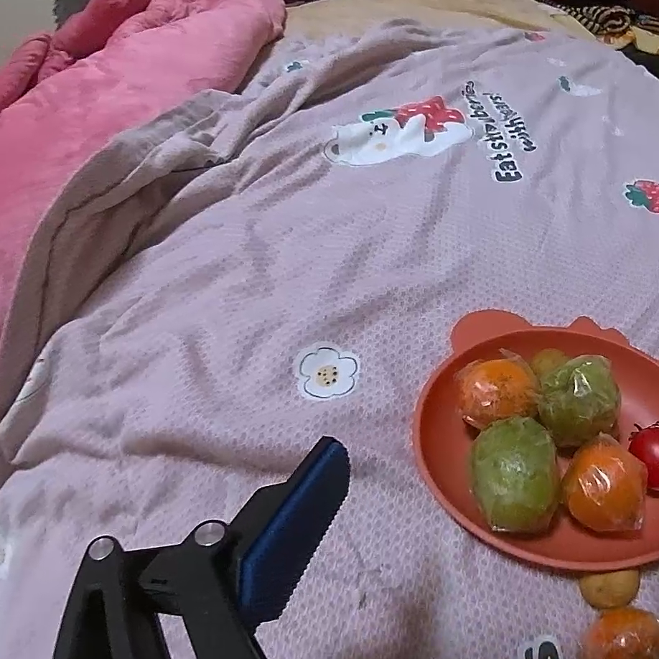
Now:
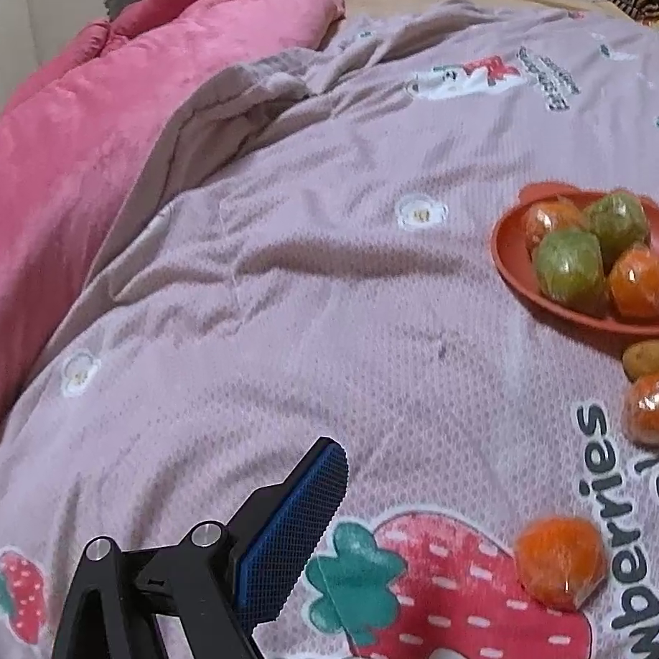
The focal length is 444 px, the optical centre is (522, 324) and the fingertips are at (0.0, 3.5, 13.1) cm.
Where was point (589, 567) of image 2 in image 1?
out of view
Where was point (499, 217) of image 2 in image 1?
[426, 378]
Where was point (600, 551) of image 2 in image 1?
out of view
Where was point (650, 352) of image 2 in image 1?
[613, 587]
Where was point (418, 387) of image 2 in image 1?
[340, 643]
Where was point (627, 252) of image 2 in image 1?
[590, 450]
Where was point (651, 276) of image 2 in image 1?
[619, 496]
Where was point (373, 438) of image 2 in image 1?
out of view
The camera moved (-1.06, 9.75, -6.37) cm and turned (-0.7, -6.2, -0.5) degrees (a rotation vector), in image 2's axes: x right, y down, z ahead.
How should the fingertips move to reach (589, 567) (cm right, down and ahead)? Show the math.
Same point in image 1: out of view, so can't triangulate
Depth by eye ≈ 14.5 cm
Right of the camera ≈ 2.5 cm
Down from the camera ≈ 9.0 cm
From the fingertips = (right, down, depth) − fingertips = (2.5, 9.0, 14.5) − (0.0, 3.5, 13.1) = (2.5, 5.5, 1.4) cm
If I closed now, would that point be between the fingertips? no
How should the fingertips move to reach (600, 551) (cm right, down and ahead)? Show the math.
Same point in image 1: out of view, so can't triangulate
Depth by eye ≈ 15.3 cm
Right of the camera ≈ 3.0 cm
Down from the camera ≈ 8.7 cm
From the fingertips = (right, down, depth) − fingertips = (3.0, 8.7, 15.3) − (0.0, 3.5, 13.1) = (3.0, 5.2, 2.2) cm
If I closed now, would that point be between the fingertips? no
